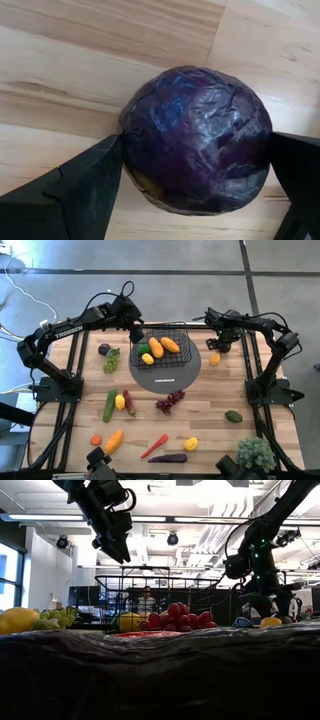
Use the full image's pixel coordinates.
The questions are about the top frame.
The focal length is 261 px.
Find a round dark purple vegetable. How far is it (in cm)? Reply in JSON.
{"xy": [196, 139], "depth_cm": 8.8}
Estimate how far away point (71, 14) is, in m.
0.11
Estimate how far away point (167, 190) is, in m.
0.09
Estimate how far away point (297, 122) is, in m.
0.17
